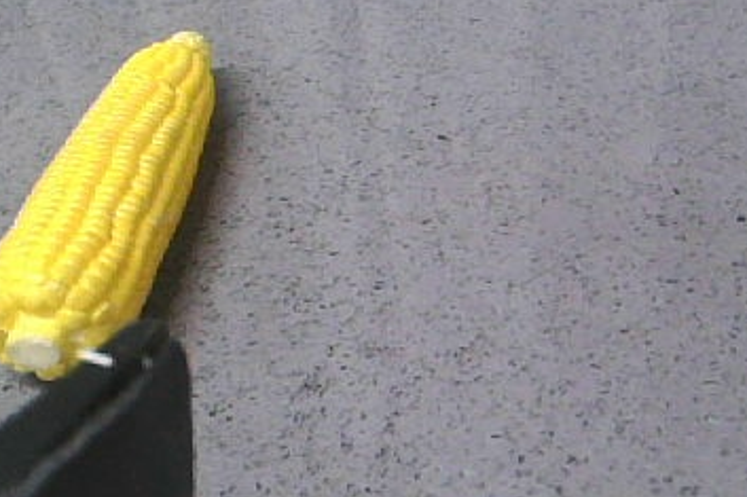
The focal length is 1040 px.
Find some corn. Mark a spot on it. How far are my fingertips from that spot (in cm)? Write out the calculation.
Where the fingertips would meet: at (493, 388), depth ≈ 11.7 cm
Corn: at (66, 275), depth ≈ 31.8 cm
Ahead = object depth − fingertip depth = 31.8 − 11.7 = 20.1 cm
Right of the fingertips ≈ -12.5 cm
Down from the fingertips ≈ 2.1 cm
Distance = √(ahead² + right² + down²) = √(20.1² + (-12.5)² + 2.1²) = 23.8 cm
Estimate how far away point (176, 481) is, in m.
0.110
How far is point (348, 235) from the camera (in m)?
0.390
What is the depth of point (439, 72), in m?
0.478
